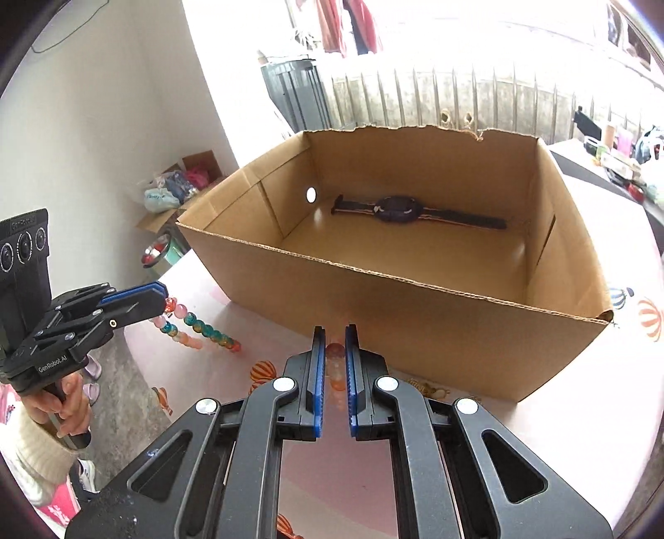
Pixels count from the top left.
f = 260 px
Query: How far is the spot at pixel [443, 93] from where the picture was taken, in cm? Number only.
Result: 141.0
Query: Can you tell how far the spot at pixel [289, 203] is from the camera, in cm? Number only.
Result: 31.8
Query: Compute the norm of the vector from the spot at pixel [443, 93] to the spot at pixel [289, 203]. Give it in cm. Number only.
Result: 183.9
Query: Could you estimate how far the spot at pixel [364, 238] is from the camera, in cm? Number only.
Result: 28.6
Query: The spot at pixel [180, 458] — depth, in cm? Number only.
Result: 4.7
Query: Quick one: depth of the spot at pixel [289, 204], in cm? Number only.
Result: 31.9
